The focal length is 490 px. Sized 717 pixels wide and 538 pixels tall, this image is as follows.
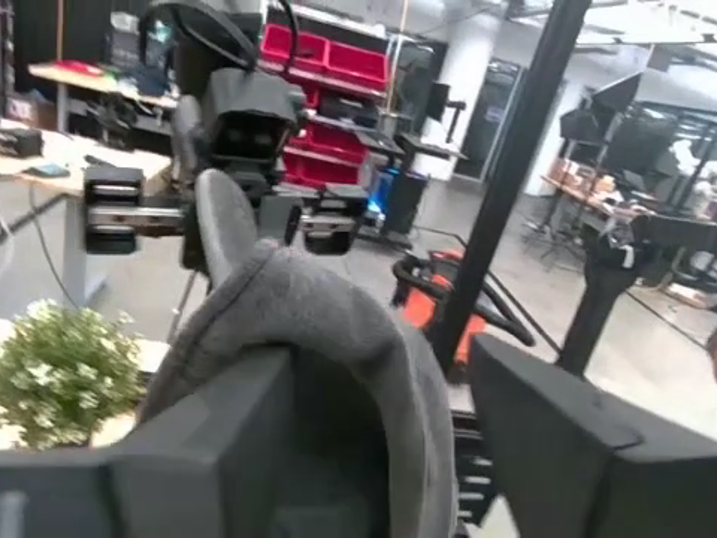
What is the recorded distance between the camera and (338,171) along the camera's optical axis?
5.126 m

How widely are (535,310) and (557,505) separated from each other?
13.918 ft

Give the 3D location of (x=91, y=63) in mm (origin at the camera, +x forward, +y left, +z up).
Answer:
(4641, 2626, 2023)

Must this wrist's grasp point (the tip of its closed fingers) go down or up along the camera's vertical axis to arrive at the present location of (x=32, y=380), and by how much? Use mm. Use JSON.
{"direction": "down", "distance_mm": 103}

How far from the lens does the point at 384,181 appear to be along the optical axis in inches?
192.09

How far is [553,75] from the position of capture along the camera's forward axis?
2.140ft

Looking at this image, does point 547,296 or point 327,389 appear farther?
point 547,296

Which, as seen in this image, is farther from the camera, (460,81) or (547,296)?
(460,81)

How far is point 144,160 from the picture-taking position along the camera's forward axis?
91.01 inches

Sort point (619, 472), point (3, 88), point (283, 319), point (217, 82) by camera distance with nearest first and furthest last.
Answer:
1. point (619, 472)
2. point (283, 319)
3. point (217, 82)
4. point (3, 88)

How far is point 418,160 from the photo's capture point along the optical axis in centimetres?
493.4

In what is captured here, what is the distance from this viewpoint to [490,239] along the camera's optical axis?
0.719m

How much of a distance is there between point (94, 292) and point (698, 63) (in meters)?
5.558

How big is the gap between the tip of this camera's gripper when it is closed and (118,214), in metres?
0.227

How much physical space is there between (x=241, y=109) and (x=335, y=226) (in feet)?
0.348

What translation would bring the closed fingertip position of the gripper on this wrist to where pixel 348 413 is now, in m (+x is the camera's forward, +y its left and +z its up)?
(0.004, 0.009, -0.014)

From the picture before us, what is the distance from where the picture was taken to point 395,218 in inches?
186.23

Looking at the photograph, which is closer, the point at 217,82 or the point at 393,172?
the point at 217,82

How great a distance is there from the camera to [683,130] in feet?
14.676

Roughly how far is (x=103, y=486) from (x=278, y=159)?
299mm

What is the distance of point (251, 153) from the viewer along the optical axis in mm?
304

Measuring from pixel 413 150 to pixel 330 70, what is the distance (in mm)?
1293

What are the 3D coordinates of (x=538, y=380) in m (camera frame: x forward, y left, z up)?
(0.081, -0.030, -0.018)

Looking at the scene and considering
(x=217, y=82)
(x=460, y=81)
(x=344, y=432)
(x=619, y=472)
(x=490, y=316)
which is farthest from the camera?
(x=460, y=81)

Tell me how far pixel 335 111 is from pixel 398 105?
67.4cm

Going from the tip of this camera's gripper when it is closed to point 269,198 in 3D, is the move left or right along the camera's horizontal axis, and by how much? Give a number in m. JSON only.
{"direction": "left", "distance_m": 0.062}

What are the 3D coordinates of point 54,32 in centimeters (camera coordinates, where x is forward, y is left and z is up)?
(443.7, 287.4, 223.9)
